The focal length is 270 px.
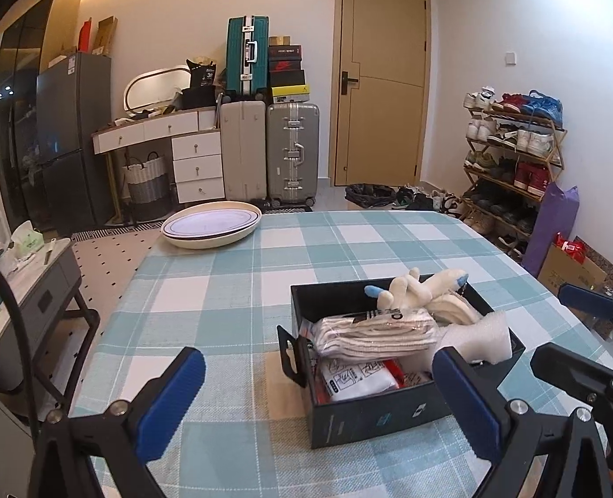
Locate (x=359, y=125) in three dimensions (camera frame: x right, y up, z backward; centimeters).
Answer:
(44.7, 109.1, -218.5)

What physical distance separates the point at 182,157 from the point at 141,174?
0.32 metres

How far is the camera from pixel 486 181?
155.3cm

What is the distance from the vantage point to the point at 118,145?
1.47 metres

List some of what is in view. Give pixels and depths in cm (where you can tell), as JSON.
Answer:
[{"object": "flat white packet", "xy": [357, 381], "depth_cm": 17.5}, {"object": "black open box", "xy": [366, 420], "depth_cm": 15.1}, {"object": "shoe rack", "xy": [512, 162], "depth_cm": 123.0}, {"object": "cream oval plate", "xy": [212, 228]}]

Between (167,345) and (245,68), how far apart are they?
5.822ft

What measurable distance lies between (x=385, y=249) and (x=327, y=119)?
2004 mm

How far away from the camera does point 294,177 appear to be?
5.936 feet

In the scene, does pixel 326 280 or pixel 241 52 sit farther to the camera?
pixel 241 52

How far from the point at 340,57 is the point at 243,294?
2282 millimetres

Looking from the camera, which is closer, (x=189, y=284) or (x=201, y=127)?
(x=189, y=284)

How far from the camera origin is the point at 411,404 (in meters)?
0.15

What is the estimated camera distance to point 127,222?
176.9cm

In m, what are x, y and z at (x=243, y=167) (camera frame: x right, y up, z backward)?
(-0.428, 0.555, -1.746)

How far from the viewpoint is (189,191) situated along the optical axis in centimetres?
176.4

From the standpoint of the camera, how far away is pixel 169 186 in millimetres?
1828

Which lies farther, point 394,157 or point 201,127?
point 394,157

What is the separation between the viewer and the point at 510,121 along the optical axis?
3.887ft
